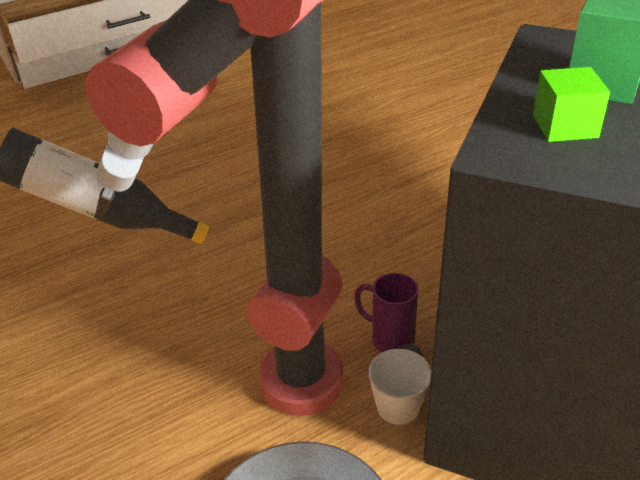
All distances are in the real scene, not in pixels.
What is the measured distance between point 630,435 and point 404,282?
1.359ft

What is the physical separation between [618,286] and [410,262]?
632 mm

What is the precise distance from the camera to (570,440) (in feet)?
2.85

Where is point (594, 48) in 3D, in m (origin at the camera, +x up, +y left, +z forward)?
(0.196, -0.282, 0.761)

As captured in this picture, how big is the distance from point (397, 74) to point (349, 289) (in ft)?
2.56

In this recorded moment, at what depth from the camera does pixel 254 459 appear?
0.98m

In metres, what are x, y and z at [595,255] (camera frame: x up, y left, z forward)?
(-0.015, -0.259, 0.696)

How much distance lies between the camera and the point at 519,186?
0.68 meters

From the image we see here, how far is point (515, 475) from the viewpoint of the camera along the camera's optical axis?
3.127 ft

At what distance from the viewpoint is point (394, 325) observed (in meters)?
1.12

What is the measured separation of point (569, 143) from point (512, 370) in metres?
0.27

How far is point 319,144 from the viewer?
0.83 meters

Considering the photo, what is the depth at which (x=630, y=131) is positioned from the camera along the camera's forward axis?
2.432 ft

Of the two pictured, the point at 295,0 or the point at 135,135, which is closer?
the point at 295,0

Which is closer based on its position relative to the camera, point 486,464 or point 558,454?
point 558,454

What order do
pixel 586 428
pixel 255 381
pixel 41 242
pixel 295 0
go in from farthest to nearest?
pixel 41 242, pixel 255 381, pixel 586 428, pixel 295 0

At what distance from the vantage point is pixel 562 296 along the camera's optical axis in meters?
0.74
